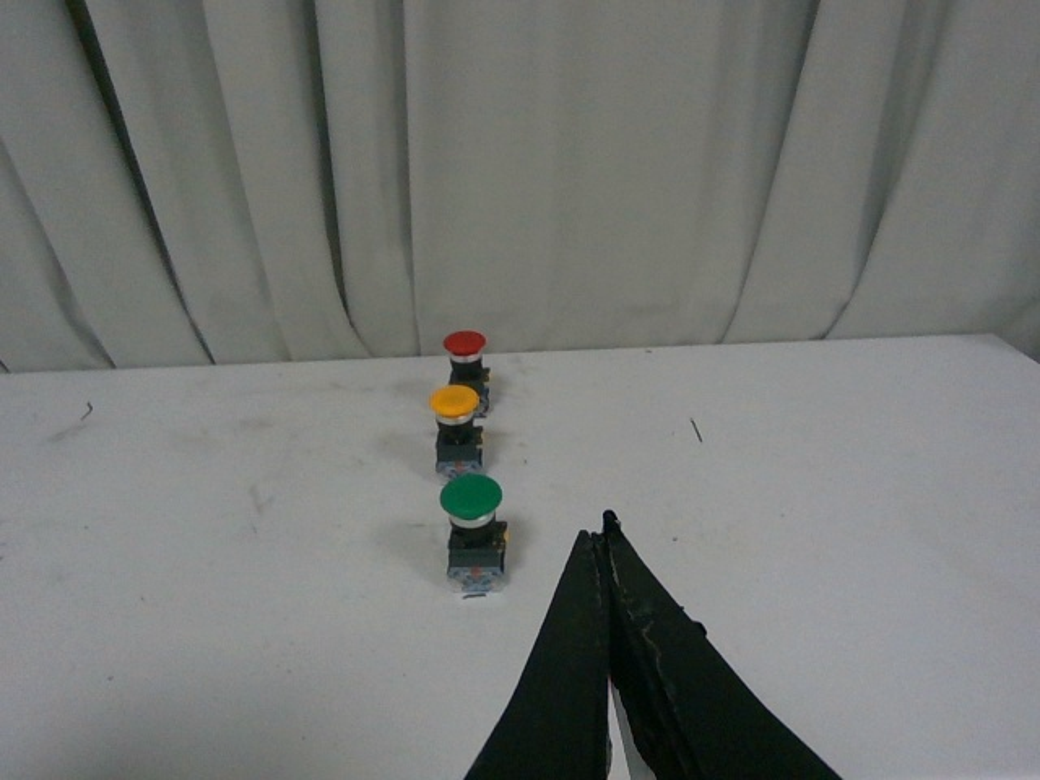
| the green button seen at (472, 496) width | 4 centimeters |
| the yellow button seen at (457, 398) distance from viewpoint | 49 centimeters |
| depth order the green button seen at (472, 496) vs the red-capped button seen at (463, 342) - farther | the red-capped button |
